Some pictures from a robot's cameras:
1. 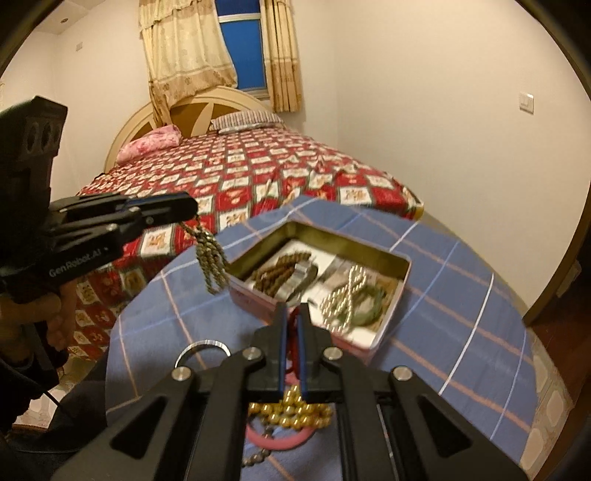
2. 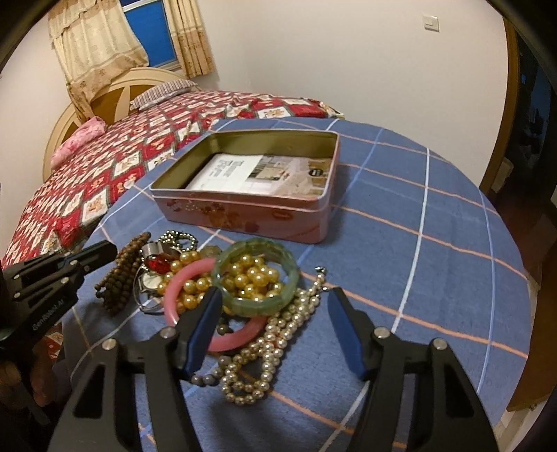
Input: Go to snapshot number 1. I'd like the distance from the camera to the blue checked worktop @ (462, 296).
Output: Approx. 25 centimeters.
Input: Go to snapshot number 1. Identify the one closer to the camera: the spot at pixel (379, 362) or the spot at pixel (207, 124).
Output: The spot at pixel (379, 362).
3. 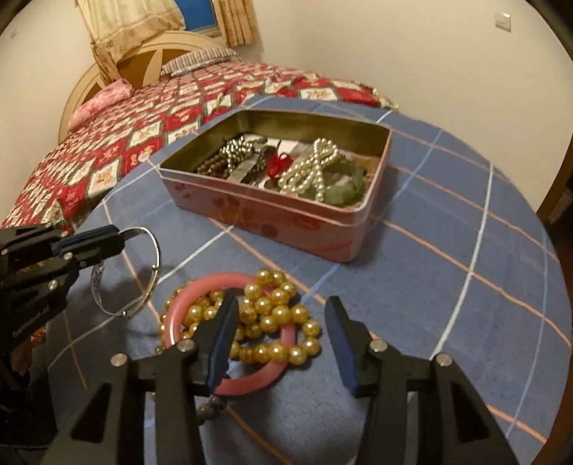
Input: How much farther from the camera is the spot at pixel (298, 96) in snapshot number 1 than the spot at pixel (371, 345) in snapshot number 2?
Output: 182 centimeters.
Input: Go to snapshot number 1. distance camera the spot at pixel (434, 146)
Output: Approx. 110 centimeters.
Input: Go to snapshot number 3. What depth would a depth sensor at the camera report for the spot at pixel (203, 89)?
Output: Approx. 67 centimeters.
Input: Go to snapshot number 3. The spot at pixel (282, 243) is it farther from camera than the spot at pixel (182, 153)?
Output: No.
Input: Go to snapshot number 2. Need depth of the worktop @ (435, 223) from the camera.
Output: Approx. 18 centimeters.
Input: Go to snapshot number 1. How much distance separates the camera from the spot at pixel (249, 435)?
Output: Approx. 14 centimeters.
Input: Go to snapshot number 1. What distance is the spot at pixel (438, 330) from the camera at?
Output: Approx. 22 centimeters.
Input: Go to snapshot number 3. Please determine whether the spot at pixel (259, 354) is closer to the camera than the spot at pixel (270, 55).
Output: Yes.
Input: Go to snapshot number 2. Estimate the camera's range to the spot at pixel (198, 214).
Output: Approx. 21 centimeters.
